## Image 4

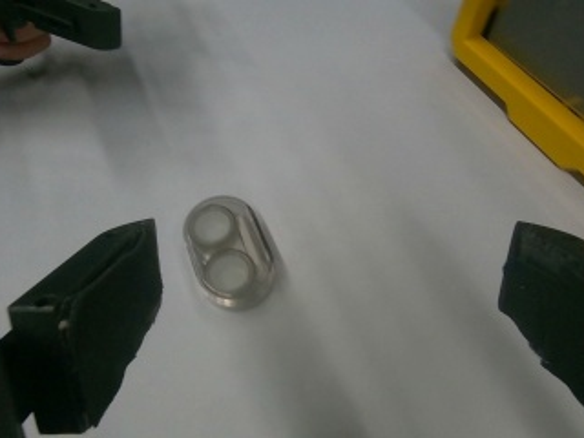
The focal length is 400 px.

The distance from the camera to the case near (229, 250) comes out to 207 mm.
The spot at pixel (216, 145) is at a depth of 270 mm.
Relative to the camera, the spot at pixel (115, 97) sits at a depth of 295 mm.
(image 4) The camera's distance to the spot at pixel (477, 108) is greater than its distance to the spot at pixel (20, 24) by 91 mm.
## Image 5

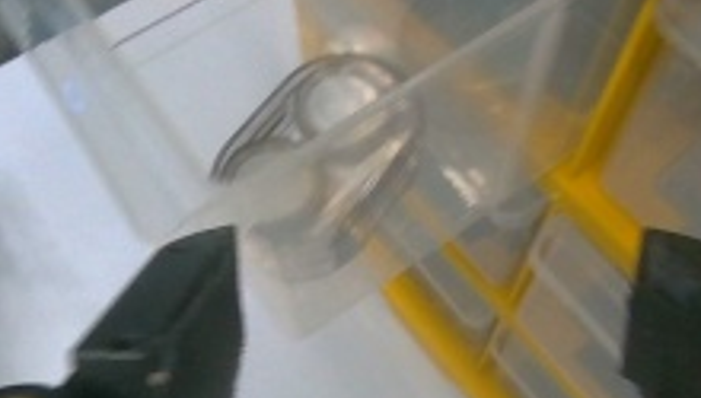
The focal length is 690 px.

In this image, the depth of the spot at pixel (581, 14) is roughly 125 mm.
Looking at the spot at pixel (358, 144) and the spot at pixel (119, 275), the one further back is the spot at pixel (119, 275).
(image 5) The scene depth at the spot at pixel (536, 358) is 265 mm.
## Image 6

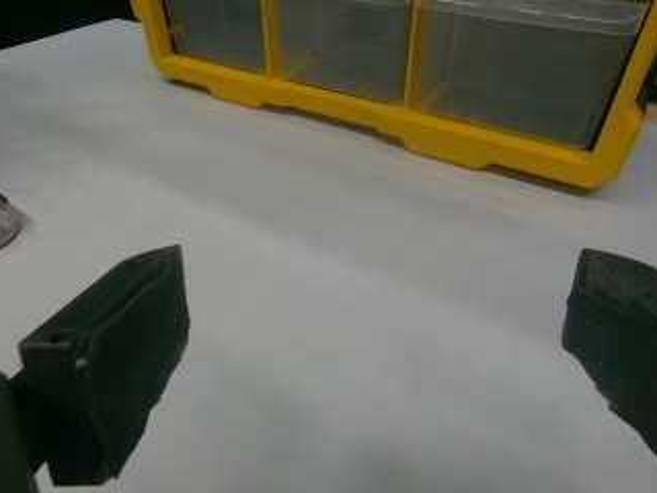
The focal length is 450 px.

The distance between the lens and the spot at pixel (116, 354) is 67 mm.
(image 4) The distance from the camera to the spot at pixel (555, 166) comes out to 257 mm.
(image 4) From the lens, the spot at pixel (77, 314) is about 60 mm away.
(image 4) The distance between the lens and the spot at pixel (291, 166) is 259 mm.
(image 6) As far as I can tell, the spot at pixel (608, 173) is 252 mm from the camera.
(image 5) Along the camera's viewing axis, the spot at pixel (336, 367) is 382 mm out.
